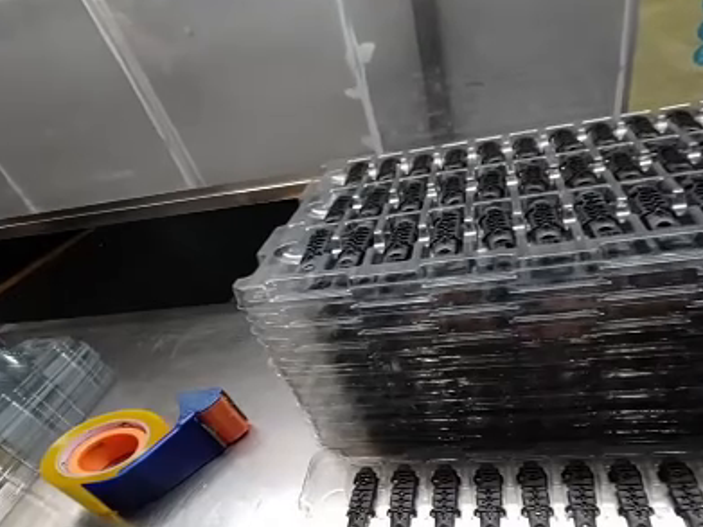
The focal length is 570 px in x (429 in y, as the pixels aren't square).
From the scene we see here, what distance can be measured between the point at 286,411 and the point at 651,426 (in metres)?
0.307

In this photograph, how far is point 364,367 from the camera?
41.4 centimetres

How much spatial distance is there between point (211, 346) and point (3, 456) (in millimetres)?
273

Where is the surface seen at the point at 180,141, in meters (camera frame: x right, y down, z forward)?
(-0.175, -0.156, 0.661)

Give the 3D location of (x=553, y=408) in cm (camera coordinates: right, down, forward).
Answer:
(14.7, 13.5, 38.9)

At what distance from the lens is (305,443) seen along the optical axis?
1.498 feet

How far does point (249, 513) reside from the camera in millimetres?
388

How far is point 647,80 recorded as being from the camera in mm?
565

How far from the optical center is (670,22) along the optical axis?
53.5cm

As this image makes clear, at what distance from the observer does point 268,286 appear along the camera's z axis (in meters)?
0.381

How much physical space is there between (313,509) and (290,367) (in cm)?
14.2

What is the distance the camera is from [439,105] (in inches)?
24.40

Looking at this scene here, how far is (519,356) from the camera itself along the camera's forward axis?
1.215 ft

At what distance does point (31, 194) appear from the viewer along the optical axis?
74.3 centimetres

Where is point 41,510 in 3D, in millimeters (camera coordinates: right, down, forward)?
(-299, 304, 477)

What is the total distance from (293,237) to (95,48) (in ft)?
1.126
